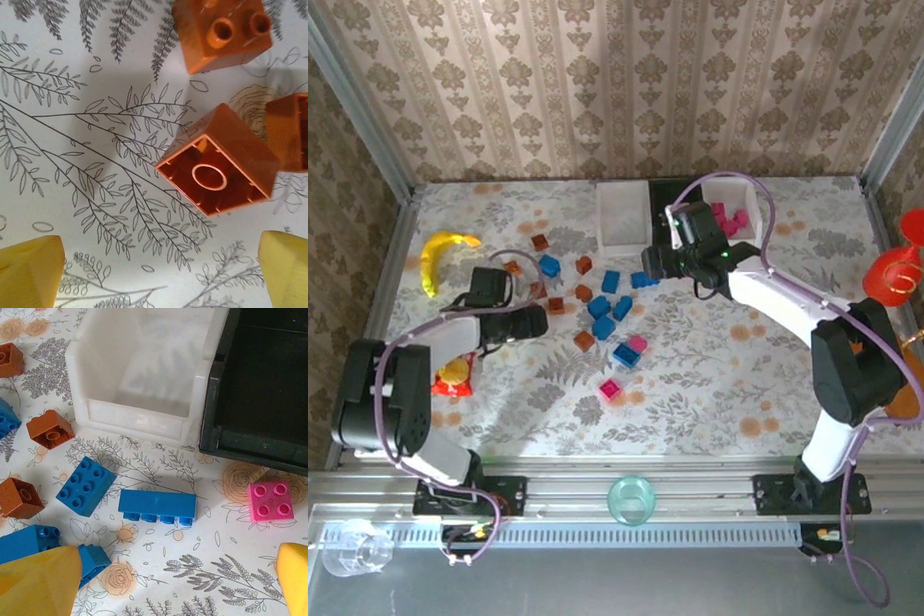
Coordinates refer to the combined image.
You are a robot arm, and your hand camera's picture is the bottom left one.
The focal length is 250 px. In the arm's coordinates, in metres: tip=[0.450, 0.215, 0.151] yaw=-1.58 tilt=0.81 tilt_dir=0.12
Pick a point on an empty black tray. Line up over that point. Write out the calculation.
Empty black tray: pixel (225, 446)
Where the gripper would land: (198, 557)
Offset right in the picture: about 0.028 m
Offset up in the picture: about 0.086 m
Picture right, in the arm's axes = (cos(yaw), sin(yaw)) = (cos(-1.58), sin(-1.58)) = (-0.009, -1.000)
Picture up, in the arm's axes = (-sin(yaw), cos(yaw)) = (1.000, -0.009)
Move = offset right * picture right + offset up * picture up = 0.028 * (-0.009, -1.000) + 0.086 * (1.000, -0.009) = (0.086, -0.029) m
New position = tip + move = (0.450, 0.215) + (0.086, -0.029) = (0.536, 0.186) m
Distance to move = sqrt(0.086^2 + (-0.029)^2) = 0.091 m
Already lined up (within 0.02 m)? 0.091 >= 0.02, so no
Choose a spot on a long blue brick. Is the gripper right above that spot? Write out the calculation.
Long blue brick: pixel (158, 505)
Where the gripper would land: (198, 557)
Offset right in the picture: about -0.029 m
Offset up in the picture: about 0.041 m
Picture right, in the arm's axes = (cos(yaw), sin(yaw)) = (cos(-1.58), sin(-1.58)) = (-0.009, -1.000)
Picture up, in the arm's axes = (-sin(yaw), cos(yaw)) = (1.000, -0.009)
Move = offset right * picture right + offset up * picture up = -0.029 * (-0.009, -1.000) + 0.041 * (1.000, -0.009) = (0.041, 0.029) m
New position = tip + move = (0.450, 0.215) + (0.041, 0.029) = (0.491, 0.244) m
Distance to move = sqrt(0.041^2 + 0.029^2) = 0.050 m
Lined up (within 0.02 m)? 0.050 >= 0.02, so no
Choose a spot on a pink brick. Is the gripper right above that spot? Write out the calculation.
Pink brick: pixel (270, 500)
Where the gripper would land: (198, 557)
Offset right in the picture: about 0.062 m
Offset up in the picture: about 0.043 m
Picture right, in the arm's axes = (cos(yaw), sin(yaw)) = (cos(-1.58), sin(-1.58)) = (-0.009, -1.000)
Picture up, in the arm's axes = (-sin(yaw), cos(yaw)) = (1.000, -0.009)
Move = offset right * picture right + offset up * picture up = 0.062 * (-0.009, -1.000) + 0.043 * (1.000, -0.009) = (0.042, -0.062) m
New position = tip + move = (0.450, 0.215) + (0.042, -0.062) = (0.492, 0.153) m
Distance to move = sqrt(0.042^2 + (-0.062)^2) = 0.075 m
Lined up (within 0.02 m)? 0.075 >= 0.02, so no
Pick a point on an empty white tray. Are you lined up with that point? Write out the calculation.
Empty white tray: pixel (97, 404)
Where the gripper would land: (198, 557)
Offset right in the picture: about -0.082 m
Offset up in the picture: about 0.130 m
Picture right, in the arm's axes = (cos(yaw), sin(yaw)) = (cos(-1.58), sin(-1.58)) = (-0.009, -1.000)
Picture up, in the arm's axes = (-sin(yaw), cos(yaw)) = (1.000, -0.009)
Move = offset right * picture right + offset up * picture up = -0.082 * (-0.009, -1.000) + 0.130 * (1.000, -0.009) = (0.131, 0.081) m
New position = tip + move = (0.450, 0.215) + (0.131, 0.081) = (0.581, 0.296) m
Distance to move = sqrt(0.131^2 + 0.081^2) = 0.154 m
Lined up (within 0.02 m)? 0.154 >= 0.02, so no
